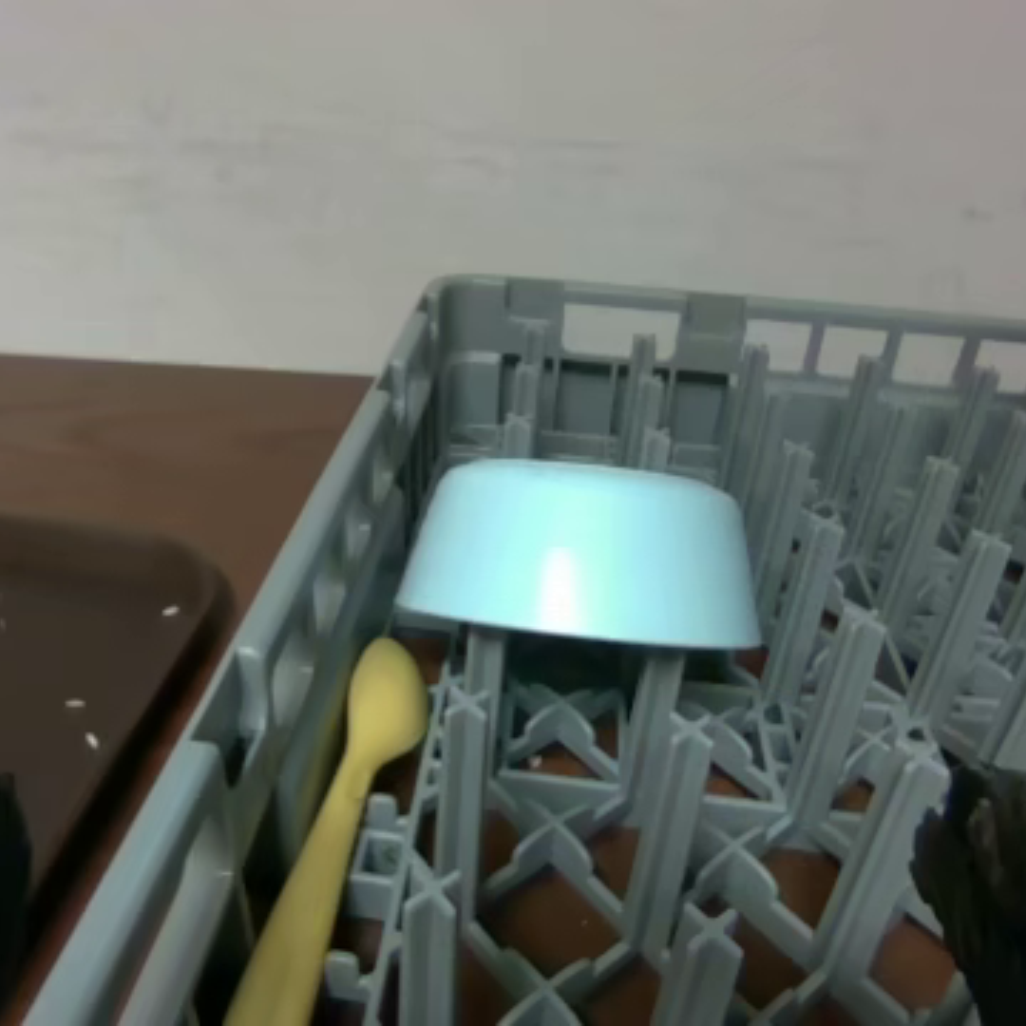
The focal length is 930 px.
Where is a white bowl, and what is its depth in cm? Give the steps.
Location: (571, 551)
Edge pixels: (419, 531), (747, 570)
Apparent span = √((747 - 419)² + (570 - 531)²) = 330 px
True span ≈ 9.9 cm
Distance = focal length · true span / apparent span = 930 · 9.9 / 330 = 27.9 cm
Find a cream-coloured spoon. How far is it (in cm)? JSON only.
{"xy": [389, 696], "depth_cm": 30.2}
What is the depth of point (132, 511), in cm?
46.0
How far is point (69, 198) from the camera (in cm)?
57.0
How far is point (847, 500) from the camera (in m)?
0.471
